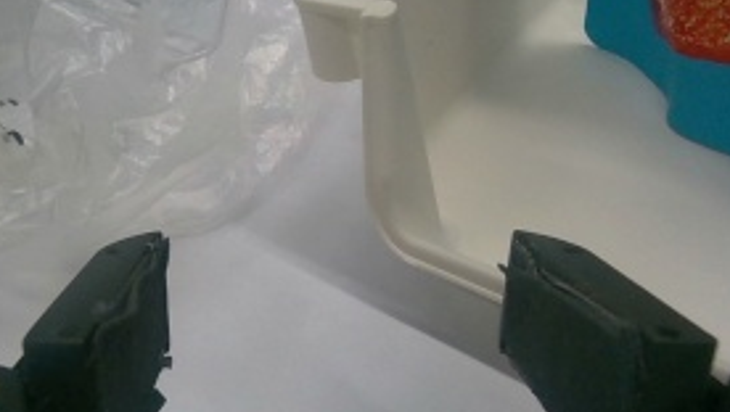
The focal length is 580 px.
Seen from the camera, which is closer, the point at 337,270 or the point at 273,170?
the point at 337,270

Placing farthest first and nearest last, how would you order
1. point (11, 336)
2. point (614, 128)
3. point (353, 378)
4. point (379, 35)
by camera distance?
point (614, 128) → point (11, 336) → point (353, 378) → point (379, 35)

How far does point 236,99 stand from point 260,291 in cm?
10.7

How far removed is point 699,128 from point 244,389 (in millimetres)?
167

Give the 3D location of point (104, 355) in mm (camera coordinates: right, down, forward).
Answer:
(-32, 19, 67)

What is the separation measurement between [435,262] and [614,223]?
2.54 inches

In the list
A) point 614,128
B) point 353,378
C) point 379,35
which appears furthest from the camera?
point 614,128

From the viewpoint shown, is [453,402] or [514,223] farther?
[514,223]

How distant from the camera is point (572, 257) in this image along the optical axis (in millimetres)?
93

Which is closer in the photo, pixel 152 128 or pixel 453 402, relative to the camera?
pixel 453 402

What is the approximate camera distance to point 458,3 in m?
0.214

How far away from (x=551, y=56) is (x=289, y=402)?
182 mm

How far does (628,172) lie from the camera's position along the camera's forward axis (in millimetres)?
202

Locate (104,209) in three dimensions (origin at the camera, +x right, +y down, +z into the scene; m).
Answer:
(-0.106, 0.001, 0.221)

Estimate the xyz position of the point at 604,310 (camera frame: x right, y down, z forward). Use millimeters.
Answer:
(30, 14, 78)

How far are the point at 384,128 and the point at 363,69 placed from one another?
1.6 centimetres

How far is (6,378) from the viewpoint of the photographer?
2.45 inches

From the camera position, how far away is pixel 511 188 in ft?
0.664

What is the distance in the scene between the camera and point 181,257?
0.653 ft

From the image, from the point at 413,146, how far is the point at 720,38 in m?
0.095

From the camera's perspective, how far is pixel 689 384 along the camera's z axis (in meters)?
0.072

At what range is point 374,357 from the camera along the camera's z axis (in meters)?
0.162

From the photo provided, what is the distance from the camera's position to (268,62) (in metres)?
0.267
